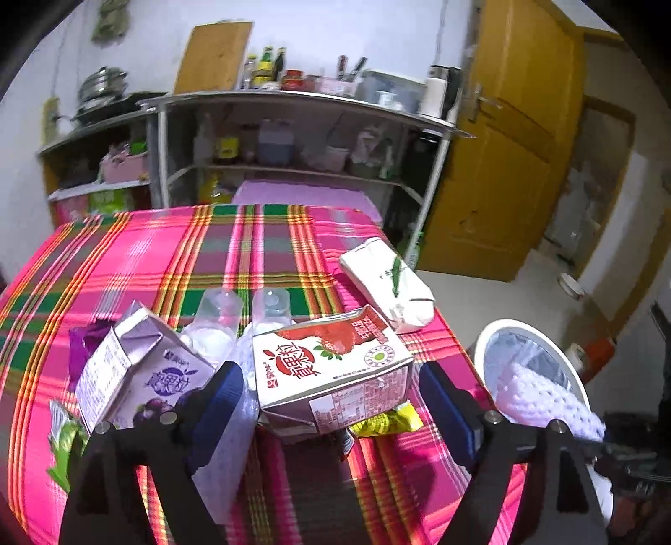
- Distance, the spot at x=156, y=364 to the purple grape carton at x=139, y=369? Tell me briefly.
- That's roughly 1.0 cm.
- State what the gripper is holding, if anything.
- Nothing, its jaws are open
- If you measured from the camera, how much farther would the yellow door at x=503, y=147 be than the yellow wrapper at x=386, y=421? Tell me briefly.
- 72.6 cm, approximately.
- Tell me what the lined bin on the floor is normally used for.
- It is used for collecting trash.
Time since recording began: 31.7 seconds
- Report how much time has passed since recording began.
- 31.7 seconds
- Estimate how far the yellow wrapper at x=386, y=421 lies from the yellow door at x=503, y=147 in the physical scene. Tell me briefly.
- Best guess: 130.1 cm.
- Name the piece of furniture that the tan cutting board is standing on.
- The metal shelf by the wall
